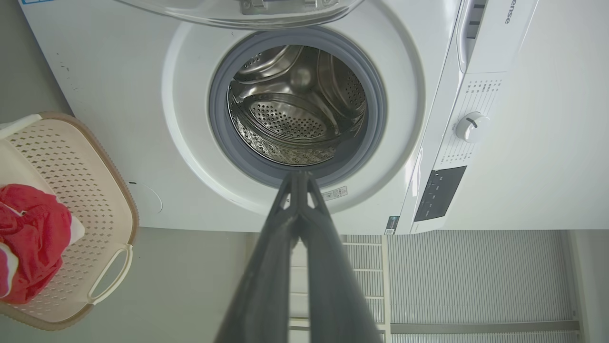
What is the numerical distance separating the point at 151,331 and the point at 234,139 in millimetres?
719

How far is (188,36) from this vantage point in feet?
1.271

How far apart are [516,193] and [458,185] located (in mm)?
183

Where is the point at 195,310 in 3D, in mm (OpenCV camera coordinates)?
(-473, 641, 1019)

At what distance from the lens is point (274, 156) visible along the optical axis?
56.7 centimetres

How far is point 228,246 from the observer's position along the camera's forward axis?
1393 millimetres

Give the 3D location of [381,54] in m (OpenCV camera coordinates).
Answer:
(0.134, -0.188, 0.392)

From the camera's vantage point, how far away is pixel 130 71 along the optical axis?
1.337 feet

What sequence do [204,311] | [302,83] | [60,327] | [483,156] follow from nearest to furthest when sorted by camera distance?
[60,327]
[483,156]
[302,83]
[204,311]

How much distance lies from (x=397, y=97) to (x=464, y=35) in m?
0.134

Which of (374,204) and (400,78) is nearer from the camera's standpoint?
(400,78)

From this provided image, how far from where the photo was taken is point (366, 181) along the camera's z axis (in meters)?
0.532

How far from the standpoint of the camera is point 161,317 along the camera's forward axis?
0.788 m

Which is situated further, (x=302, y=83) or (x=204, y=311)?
(x=204, y=311)

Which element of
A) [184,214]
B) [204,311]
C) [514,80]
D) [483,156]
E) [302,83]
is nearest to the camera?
[514,80]

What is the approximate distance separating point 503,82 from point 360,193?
34.4cm

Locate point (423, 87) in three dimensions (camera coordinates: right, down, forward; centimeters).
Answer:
(21.2, -13.6, 40.6)

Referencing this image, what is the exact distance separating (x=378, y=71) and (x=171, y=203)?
0.559 metres

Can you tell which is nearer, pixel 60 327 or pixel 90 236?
pixel 60 327

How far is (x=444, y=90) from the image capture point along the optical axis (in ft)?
1.335

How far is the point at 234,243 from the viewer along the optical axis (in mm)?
1496

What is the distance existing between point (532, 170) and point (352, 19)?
55.6 cm

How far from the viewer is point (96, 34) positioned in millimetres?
376
